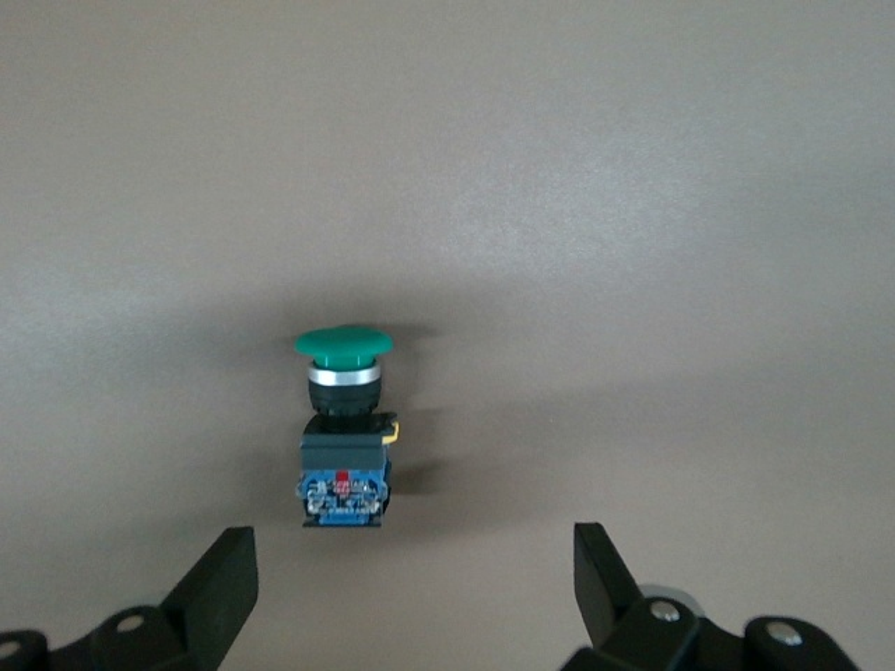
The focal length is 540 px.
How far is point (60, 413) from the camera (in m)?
0.245
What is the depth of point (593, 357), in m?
0.241
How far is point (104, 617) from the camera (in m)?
0.258
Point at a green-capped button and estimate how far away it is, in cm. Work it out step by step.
Position in the image: (343, 348)
Edges: (295, 348), (390, 348)
Size in the image = 390 - 295 = 95 px
Actual size ≈ 3.9 cm
Depth = focal length · actual size / size in the image = 540 · 3.9 / 95 = 22.2 cm
